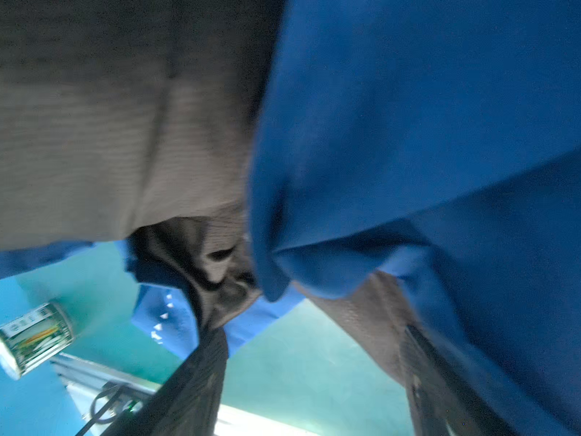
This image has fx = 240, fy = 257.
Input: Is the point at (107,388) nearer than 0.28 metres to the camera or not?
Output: no
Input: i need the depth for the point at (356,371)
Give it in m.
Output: 0.179 metres
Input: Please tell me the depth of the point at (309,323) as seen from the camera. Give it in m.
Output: 0.183 metres
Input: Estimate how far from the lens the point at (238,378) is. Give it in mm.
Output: 252 millimetres
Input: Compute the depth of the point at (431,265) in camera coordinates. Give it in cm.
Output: 9.4 centimetres
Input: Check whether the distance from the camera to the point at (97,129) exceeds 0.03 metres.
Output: yes
